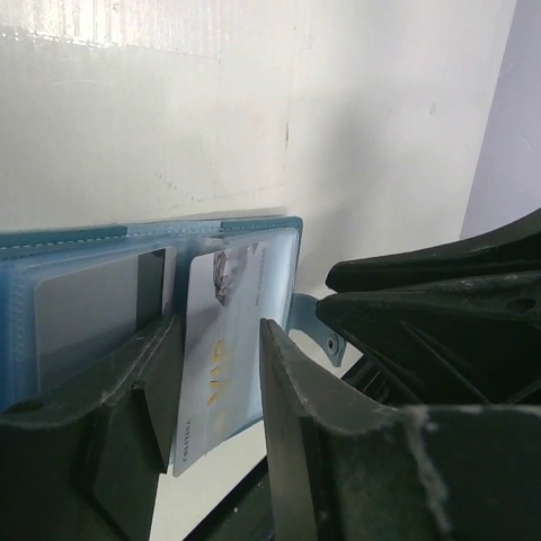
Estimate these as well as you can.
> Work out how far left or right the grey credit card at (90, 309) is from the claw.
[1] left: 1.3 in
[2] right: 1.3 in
[1]
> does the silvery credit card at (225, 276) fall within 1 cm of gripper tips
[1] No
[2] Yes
[1]
